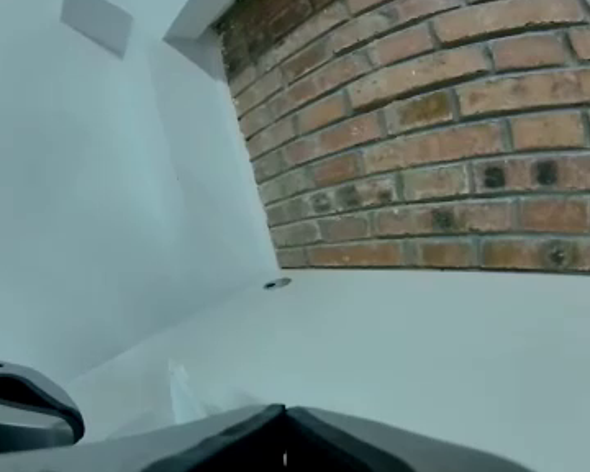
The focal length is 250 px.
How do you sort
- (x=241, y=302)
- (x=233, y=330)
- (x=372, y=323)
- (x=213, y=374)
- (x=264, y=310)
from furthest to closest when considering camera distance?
(x=241, y=302), (x=264, y=310), (x=233, y=330), (x=372, y=323), (x=213, y=374)

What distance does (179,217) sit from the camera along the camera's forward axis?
52.3 cm

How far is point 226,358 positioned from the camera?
11.62 inches

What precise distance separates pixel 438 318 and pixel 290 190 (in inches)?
16.61

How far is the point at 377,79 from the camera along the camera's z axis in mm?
406

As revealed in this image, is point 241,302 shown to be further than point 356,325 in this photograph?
Yes

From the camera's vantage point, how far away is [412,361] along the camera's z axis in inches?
8.57

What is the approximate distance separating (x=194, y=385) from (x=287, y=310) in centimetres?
19.8

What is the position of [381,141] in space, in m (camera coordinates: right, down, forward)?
(0.151, -0.170, 0.433)

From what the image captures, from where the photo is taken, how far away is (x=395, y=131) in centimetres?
41.2

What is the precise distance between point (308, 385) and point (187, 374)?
6.63 inches

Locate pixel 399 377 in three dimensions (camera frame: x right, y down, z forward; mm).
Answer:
(101, 130, 200)

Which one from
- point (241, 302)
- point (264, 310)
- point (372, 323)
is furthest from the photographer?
point (241, 302)

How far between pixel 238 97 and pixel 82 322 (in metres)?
0.63

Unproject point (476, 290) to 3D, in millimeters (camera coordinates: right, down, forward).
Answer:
(267, 69, 315)

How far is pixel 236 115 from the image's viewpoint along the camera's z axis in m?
0.64

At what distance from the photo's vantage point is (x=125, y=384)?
26.9 centimetres

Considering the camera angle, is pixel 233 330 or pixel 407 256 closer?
pixel 233 330

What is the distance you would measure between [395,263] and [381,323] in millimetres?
195

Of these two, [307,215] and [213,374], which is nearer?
[213,374]

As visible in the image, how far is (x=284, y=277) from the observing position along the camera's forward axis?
0.59 meters

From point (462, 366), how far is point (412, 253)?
0.893 feet

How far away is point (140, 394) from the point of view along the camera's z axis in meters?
0.24
